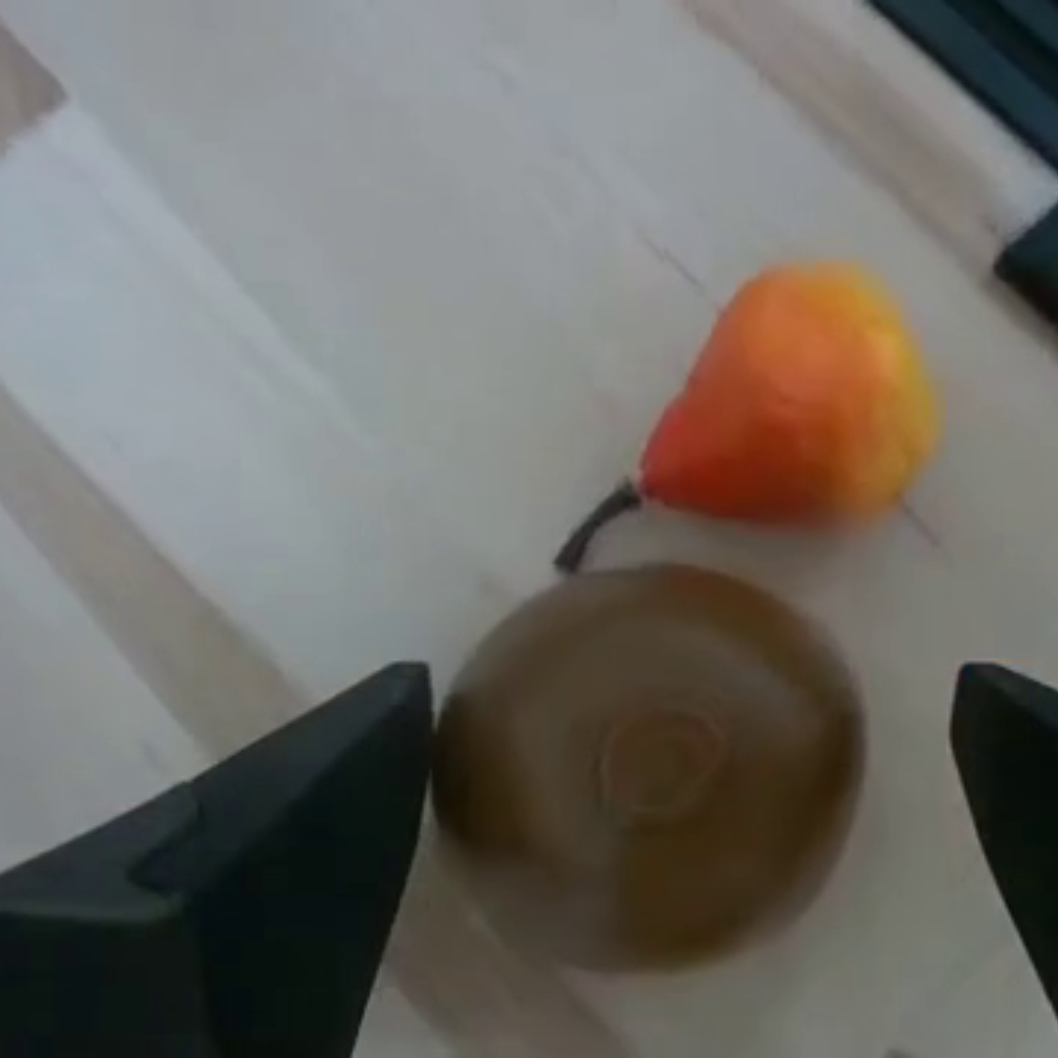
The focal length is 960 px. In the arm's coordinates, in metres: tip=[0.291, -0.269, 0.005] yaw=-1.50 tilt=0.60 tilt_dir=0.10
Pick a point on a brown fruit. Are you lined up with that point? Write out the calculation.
Brown fruit: pixel (653, 756)
Where the gripper would land, going straight down: (711, 704)
Error right in the picture ≈ -0.007 m
Error up in the picture ≈ -0.006 m
Picture right, in the arm's axes = (cos(yaw), sin(yaw)) = (cos(-1.50), sin(-1.50)) = (0.071, -0.997)
Picture up, in the arm's axes = (-sin(yaw), cos(yaw)) = (0.997, 0.071)
Move = error right × picture right + error up × picture up = -0.007 × (0.071, -0.997) + (-0.006) × (0.997, 0.071) = (-0.006, 0.007) m
New position = tip + move = (0.291, -0.269) + (-0.006, 0.007) = (0.285, -0.262) m
Length of the move = √((-0.006)² + 0.007²) = 0.009 m
Lined up (within 0.02 m)? 0.009 < 0.02, so yes
